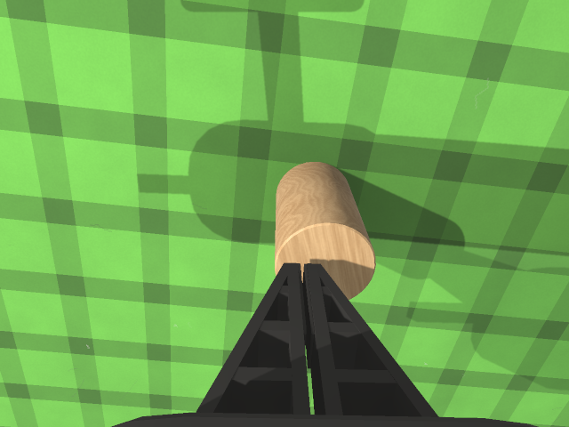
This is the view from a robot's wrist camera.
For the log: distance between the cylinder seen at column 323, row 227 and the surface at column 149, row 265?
11.2 cm
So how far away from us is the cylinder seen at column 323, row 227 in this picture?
12.4 cm
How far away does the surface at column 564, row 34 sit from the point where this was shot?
15.0 cm
